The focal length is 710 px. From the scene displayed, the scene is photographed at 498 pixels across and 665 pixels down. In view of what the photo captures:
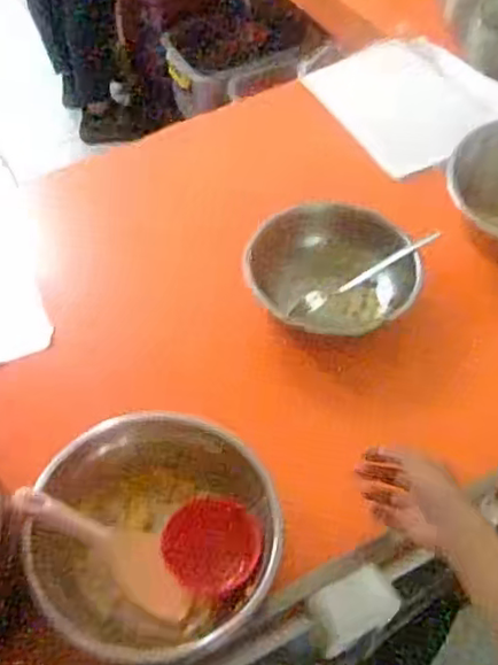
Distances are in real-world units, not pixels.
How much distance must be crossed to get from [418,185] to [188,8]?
134.9 cm

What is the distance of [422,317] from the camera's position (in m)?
0.918

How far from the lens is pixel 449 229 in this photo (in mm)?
903

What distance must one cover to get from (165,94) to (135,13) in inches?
9.04

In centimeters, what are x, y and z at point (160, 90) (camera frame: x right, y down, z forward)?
(-26.8, -71.5, 217.1)

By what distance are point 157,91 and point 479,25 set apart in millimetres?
1255

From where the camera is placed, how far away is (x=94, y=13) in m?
2.124

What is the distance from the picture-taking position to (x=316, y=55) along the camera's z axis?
114.6 cm

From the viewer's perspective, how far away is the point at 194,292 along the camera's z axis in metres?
0.895

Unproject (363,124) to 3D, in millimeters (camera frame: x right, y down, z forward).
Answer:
(167, -305, 1099)

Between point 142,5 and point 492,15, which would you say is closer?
point 492,15

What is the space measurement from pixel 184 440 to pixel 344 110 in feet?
2.060

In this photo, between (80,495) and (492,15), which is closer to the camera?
(80,495)

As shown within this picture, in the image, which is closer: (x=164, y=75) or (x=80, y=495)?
(x=80, y=495)

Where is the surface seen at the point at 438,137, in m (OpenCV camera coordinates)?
(0.269, -0.276, 1.067)

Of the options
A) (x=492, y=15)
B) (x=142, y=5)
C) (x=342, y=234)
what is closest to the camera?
(x=342, y=234)

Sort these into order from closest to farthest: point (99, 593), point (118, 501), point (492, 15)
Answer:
point (99, 593) → point (118, 501) → point (492, 15)

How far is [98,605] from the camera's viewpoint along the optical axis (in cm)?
62.2

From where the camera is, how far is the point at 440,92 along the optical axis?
1102mm

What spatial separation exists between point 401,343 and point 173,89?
146.0 cm

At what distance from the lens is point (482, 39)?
1.115 meters

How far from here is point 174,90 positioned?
6.961 ft

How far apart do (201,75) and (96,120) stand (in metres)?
0.396
